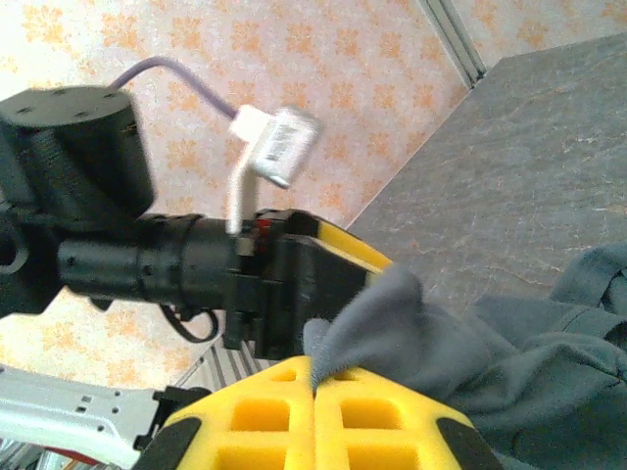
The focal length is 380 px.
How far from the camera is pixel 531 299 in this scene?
33.9cm

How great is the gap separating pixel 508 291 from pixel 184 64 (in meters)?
0.564

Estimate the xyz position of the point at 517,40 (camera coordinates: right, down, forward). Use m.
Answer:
(0.362, -0.345, 0.685)

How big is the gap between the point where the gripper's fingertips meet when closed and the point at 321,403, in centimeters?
2.6

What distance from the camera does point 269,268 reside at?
0.653ft

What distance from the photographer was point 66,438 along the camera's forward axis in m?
0.349

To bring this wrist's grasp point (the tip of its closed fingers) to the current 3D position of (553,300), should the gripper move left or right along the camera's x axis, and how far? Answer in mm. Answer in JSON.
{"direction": "right", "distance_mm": 212}

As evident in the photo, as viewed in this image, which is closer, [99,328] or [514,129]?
[514,129]

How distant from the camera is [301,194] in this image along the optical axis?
0.737m

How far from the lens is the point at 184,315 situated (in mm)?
223

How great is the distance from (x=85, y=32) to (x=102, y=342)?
0.492 meters

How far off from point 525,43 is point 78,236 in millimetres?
764

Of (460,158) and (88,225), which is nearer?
(88,225)

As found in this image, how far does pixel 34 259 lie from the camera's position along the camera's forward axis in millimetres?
210

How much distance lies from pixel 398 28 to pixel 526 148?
0.372 meters

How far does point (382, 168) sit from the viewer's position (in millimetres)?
789

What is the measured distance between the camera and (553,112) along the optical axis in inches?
20.95

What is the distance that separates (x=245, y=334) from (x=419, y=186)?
496 millimetres

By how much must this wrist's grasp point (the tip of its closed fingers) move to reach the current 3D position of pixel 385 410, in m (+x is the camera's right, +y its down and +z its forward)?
(0.012, -0.002, -0.022)

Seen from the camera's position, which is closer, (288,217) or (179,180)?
(288,217)

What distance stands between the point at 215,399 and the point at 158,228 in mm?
167

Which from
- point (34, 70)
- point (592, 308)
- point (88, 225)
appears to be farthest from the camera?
point (34, 70)

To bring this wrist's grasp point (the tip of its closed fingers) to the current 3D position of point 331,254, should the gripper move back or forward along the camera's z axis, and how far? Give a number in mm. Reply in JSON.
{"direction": "forward", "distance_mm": 85}

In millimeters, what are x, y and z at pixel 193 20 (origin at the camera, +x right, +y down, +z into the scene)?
(-194, -331, 593)

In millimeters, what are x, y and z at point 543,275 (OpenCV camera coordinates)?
(224, 44, 378)

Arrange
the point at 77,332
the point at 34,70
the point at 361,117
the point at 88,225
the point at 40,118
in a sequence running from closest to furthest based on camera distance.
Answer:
1. the point at 40,118
2. the point at 88,225
3. the point at 34,70
4. the point at 77,332
5. the point at 361,117

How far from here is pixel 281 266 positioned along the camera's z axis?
184 millimetres
